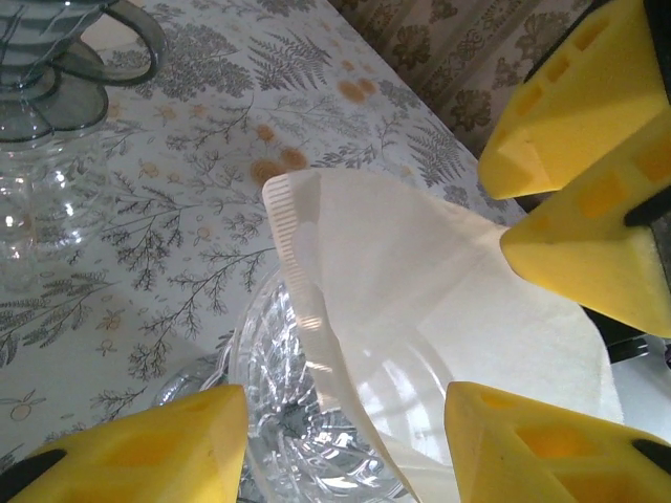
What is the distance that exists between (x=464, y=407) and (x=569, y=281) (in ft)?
0.141

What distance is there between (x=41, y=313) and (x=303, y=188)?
0.707 ft

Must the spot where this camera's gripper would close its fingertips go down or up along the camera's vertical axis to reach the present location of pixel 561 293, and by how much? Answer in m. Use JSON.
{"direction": "up", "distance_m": 0.024}

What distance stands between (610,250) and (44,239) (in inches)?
12.02

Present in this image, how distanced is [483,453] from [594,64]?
110 mm

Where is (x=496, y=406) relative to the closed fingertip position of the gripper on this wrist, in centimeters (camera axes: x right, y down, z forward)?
(2.8, -0.5, -1.6)

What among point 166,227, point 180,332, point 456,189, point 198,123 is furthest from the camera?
point 456,189

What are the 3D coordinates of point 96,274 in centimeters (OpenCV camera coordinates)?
(-16.1, 1.4, 26.9)

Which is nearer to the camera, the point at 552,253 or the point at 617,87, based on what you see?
the point at 552,253

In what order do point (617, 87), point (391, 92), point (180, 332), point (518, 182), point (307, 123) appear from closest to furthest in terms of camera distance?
1. point (617, 87)
2. point (518, 182)
3. point (180, 332)
4. point (307, 123)
5. point (391, 92)

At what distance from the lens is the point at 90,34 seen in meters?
0.345

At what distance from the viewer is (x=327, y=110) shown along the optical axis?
1.610 feet

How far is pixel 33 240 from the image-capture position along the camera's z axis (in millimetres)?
257

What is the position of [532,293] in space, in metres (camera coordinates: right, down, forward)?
(0.065, 0.014, 0.137)

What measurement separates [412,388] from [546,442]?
0.264 ft

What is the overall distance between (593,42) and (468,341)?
102 millimetres

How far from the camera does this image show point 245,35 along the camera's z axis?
482 mm

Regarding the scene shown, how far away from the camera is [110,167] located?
0.311m

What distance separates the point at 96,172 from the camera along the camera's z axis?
30.2 centimetres

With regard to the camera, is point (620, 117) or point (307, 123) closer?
point (620, 117)

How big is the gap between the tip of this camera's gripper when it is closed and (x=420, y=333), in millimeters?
60

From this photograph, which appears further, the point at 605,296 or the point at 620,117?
the point at 620,117

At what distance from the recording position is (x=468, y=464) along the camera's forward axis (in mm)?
79

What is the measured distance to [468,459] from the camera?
79 mm

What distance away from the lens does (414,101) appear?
615 millimetres

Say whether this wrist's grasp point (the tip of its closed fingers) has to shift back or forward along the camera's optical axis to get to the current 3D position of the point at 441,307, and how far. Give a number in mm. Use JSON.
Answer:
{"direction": "forward", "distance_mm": 52}

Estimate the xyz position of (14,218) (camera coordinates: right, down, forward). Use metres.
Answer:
(-0.182, -0.019, 0.226)
